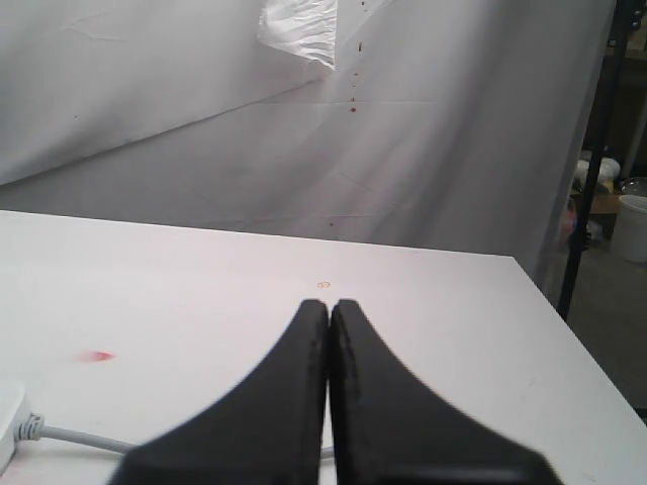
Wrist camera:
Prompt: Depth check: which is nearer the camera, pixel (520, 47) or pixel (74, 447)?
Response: pixel (74, 447)

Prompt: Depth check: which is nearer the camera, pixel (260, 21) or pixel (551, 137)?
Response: pixel (260, 21)

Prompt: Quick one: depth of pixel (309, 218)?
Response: 1.072 m

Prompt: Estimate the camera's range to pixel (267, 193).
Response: 1.043 m

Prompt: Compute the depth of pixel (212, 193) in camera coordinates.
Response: 1.030 m

